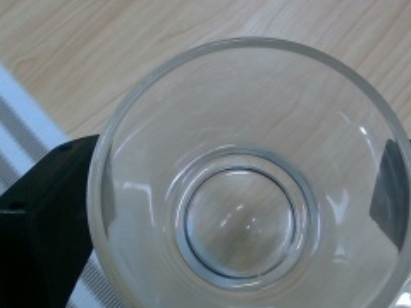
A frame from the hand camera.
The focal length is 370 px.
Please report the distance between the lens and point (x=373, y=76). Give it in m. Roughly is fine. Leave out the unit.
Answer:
0.23
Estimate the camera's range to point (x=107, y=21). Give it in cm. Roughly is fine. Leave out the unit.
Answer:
26
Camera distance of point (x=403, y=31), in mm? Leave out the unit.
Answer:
238
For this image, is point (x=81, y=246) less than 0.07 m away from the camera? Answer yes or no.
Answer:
No.
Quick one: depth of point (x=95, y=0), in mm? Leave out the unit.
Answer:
267
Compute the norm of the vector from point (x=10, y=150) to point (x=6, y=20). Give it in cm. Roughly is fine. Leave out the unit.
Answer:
10
